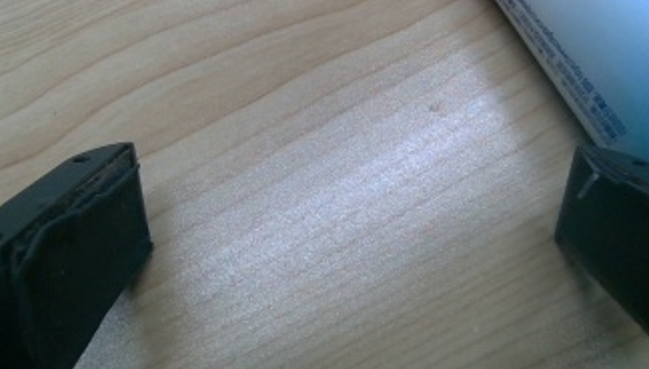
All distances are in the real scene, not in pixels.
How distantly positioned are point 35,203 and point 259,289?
4.7 centimetres

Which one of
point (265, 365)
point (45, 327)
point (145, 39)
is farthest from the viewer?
point (145, 39)

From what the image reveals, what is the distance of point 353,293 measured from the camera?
0.315 ft

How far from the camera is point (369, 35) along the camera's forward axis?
4.72 inches

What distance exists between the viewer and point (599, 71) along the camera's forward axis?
0.304 ft

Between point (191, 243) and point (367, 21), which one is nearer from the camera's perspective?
point (191, 243)

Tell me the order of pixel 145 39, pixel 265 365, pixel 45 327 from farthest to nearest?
1. pixel 145 39
2. pixel 265 365
3. pixel 45 327

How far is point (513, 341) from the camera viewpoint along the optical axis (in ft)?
0.306

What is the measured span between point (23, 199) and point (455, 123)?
0.093m

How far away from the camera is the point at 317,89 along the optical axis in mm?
114

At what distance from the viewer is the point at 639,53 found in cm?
8.6

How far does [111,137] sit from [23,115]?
2.4 cm

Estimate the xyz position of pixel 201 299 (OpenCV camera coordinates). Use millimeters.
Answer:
(-27, 25, 95)

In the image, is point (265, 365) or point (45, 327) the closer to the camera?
point (45, 327)

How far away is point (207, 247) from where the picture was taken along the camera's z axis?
0.099 m

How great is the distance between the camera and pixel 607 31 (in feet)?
0.297

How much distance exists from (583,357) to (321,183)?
2.66 inches

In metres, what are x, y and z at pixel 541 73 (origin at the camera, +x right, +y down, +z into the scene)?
(0.059, -0.030, 0.117)

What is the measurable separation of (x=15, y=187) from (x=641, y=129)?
14.0cm

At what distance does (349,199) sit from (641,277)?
5.7cm

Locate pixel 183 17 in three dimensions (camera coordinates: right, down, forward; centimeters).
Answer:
(-4.0, -4.7, 12.1)

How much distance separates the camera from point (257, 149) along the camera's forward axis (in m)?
0.107

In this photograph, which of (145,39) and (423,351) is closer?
(423,351)
